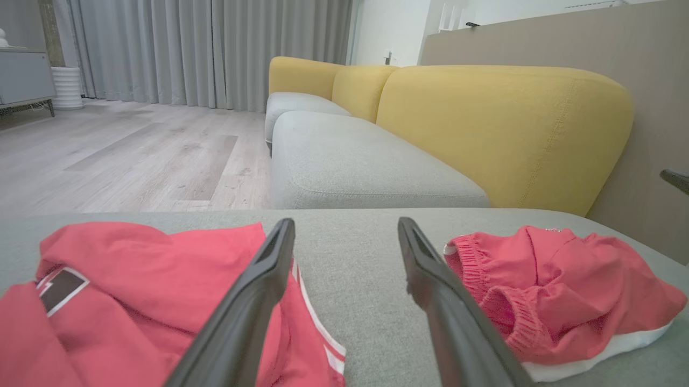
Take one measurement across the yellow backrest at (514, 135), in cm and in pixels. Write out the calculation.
Physical span ≈ 109.1 cm
Edges: (376, 121), (623, 146)
Apparent span = √((623 − 376)² + (146 − 121)²) = 248 px
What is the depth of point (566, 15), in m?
0.854
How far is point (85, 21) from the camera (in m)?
2.471
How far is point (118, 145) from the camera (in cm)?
157.2
